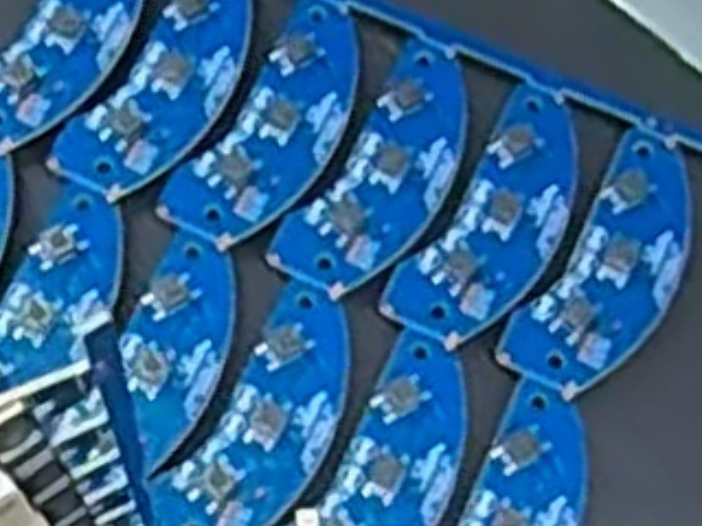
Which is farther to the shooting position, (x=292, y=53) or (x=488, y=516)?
(x=292, y=53)

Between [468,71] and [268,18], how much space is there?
0.152 feet

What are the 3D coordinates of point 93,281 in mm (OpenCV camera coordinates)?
(-54, 4, 323)

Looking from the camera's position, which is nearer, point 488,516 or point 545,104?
point 488,516

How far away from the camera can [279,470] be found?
1.014 ft

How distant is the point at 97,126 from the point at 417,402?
9.2 cm

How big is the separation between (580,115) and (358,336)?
7.3 centimetres

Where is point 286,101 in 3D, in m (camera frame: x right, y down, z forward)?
(-0.014, -0.035, 0.343)

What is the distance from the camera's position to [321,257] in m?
0.33

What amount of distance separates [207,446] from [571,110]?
111 mm

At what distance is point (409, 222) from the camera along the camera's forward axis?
1.099 ft

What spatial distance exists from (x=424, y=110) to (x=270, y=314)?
2.34 inches

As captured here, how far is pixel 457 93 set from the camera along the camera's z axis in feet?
1.15

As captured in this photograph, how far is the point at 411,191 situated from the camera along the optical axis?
33.8cm

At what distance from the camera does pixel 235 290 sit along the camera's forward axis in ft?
1.07

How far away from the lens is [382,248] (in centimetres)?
33.2

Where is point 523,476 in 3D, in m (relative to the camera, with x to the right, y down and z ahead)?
(0.035, 0.043, 0.313)

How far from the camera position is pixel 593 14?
37.1cm

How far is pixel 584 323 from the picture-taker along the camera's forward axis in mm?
328

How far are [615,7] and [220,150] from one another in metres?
0.10
